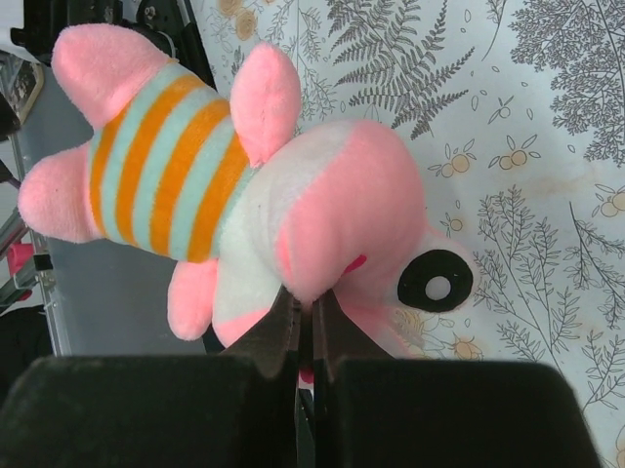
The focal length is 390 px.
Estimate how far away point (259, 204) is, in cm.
13.8
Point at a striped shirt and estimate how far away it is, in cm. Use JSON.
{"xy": [170, 171], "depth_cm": 15.3}
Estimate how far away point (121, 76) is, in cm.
15.2
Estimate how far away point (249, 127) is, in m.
0.148
